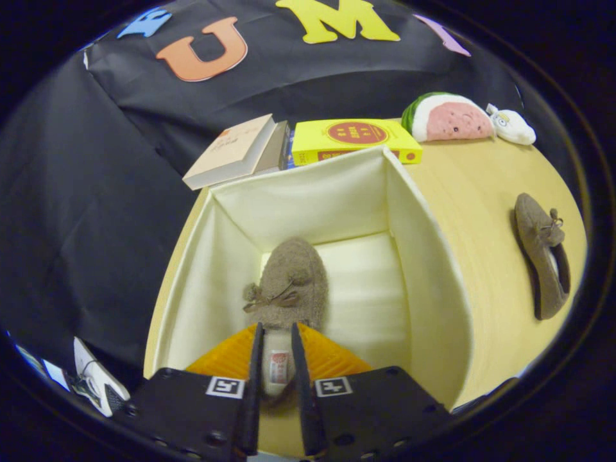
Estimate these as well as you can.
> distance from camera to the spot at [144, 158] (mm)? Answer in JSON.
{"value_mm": 585}
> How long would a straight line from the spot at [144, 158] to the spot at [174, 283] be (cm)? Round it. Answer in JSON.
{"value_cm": 81}
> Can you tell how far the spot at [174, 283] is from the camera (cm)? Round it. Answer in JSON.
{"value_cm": 13}
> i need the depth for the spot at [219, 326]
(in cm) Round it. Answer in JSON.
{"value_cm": 16}
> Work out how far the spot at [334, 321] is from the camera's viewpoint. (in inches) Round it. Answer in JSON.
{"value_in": 8}
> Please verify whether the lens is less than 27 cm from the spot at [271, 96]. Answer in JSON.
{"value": false}
